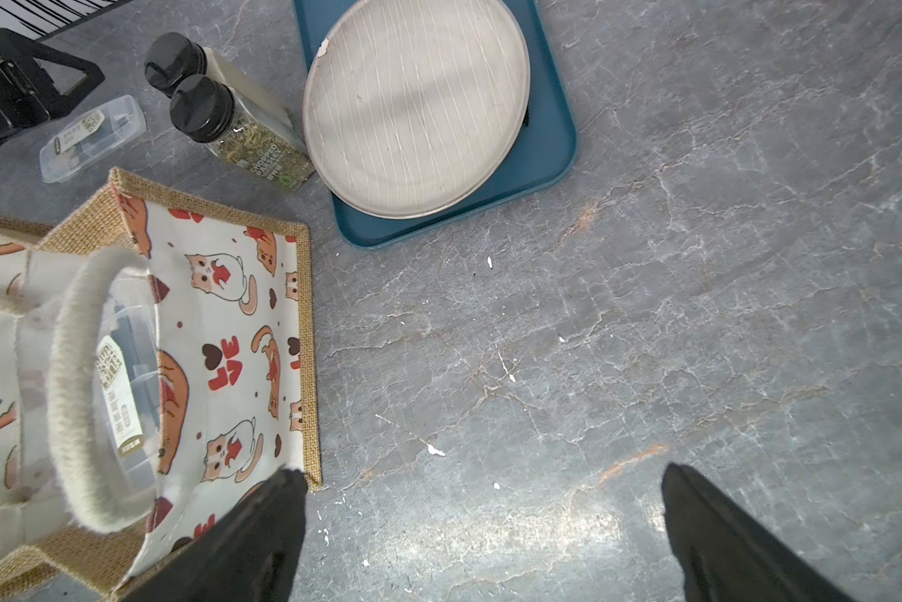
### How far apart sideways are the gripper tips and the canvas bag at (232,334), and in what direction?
left: 17.0cm

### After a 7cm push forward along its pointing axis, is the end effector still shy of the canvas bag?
yep

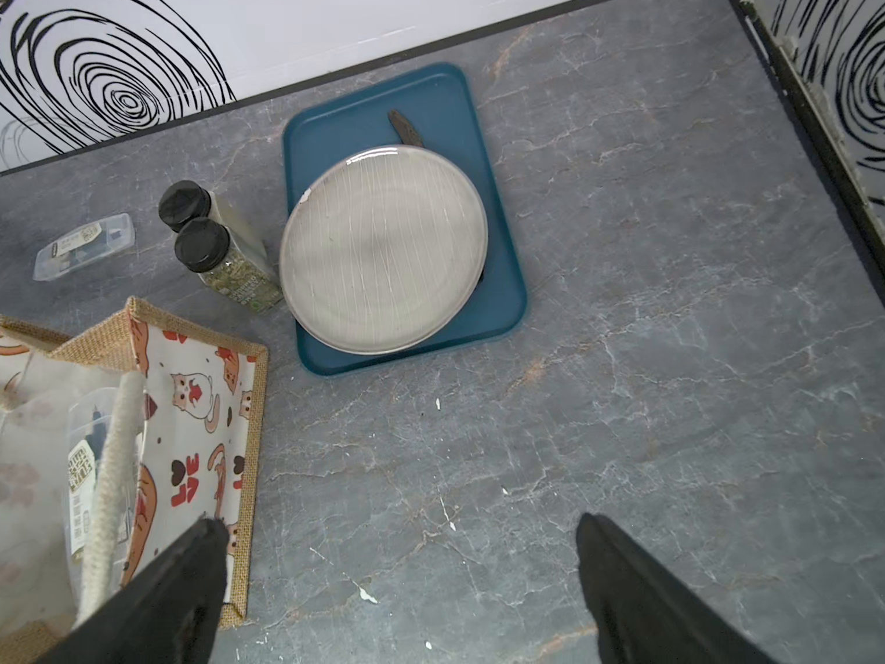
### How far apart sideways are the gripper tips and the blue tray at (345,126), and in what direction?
left: 6.9cm

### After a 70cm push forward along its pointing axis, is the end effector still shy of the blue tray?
nope

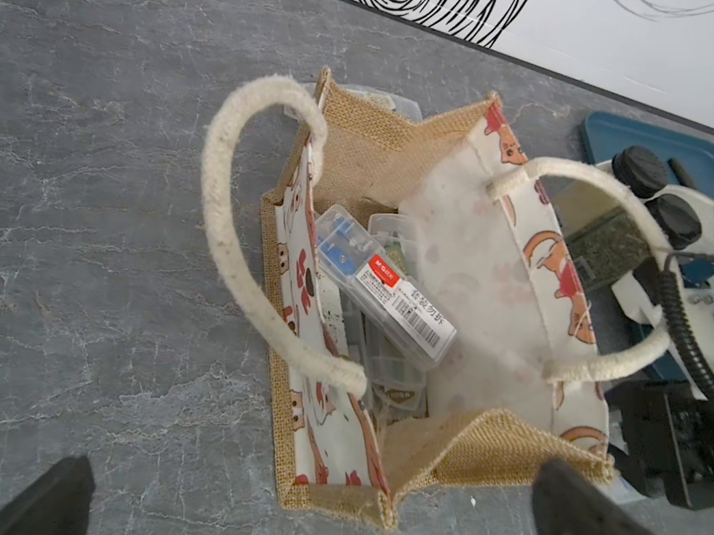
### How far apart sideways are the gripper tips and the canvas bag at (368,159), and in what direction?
right: 3.8cm

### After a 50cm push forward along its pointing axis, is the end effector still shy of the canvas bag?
nope

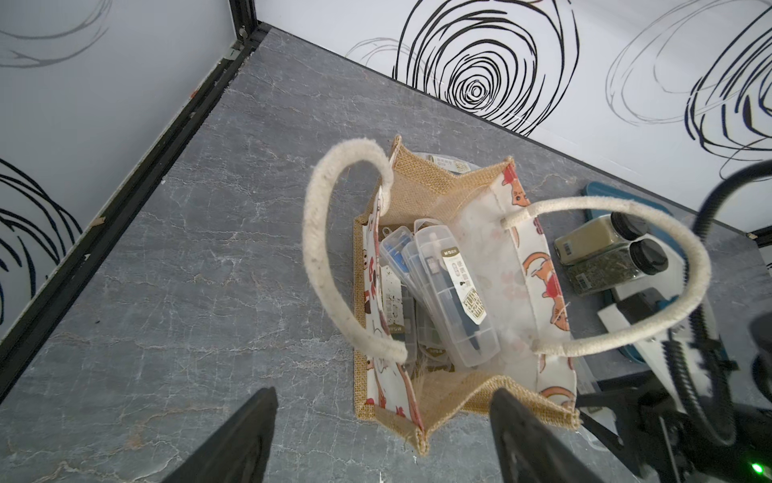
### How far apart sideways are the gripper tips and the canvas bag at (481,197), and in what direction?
right: 10.3cm

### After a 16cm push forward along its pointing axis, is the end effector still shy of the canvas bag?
yep

